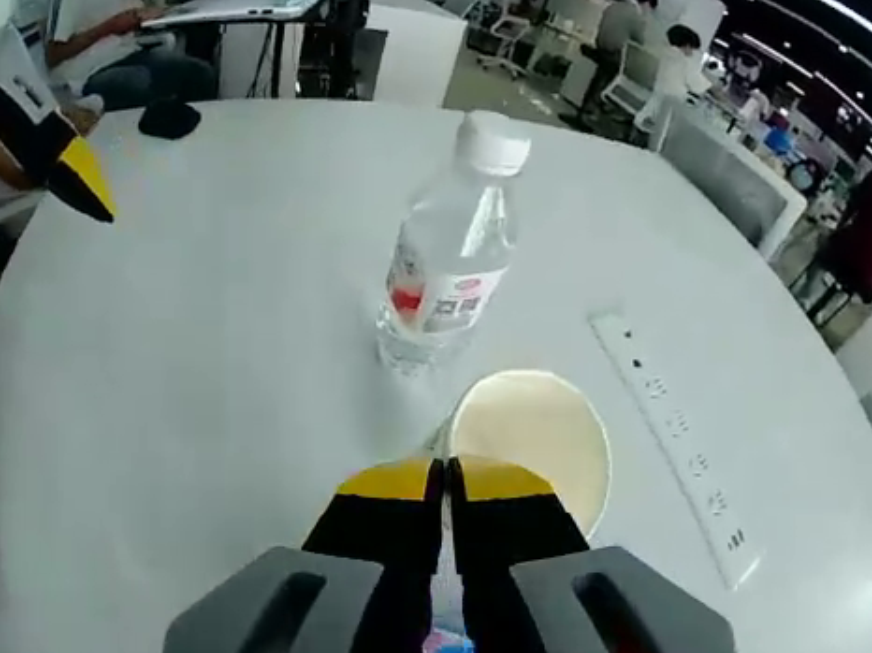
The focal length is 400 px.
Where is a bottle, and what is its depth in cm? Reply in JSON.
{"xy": [455, 244], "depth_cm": 19.4}
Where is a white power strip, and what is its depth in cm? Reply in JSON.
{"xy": [685, 442], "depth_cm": 28.8}
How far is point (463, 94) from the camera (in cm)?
292.9
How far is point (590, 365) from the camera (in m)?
0.328
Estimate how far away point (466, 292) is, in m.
0.205
